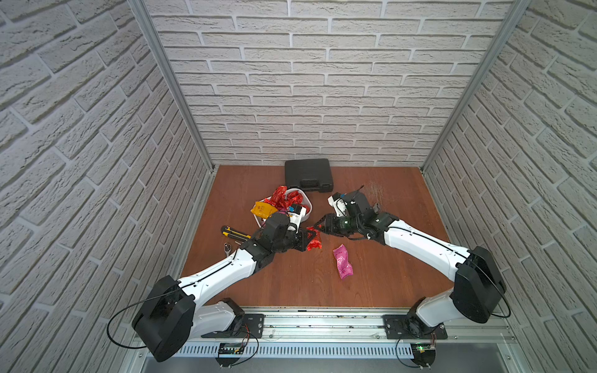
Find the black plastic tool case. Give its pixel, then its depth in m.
(303, 174), 1.177 m
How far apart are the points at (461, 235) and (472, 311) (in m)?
0.633
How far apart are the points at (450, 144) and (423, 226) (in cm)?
41.6
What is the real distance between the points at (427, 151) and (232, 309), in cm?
114.4
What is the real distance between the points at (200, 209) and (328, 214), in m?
0.680
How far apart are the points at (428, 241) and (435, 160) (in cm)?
82.4
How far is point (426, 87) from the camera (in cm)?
92.7
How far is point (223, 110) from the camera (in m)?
1.011
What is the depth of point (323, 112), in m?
1.028
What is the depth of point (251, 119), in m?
1.046
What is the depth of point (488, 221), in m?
0.834
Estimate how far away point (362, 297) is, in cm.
82.0
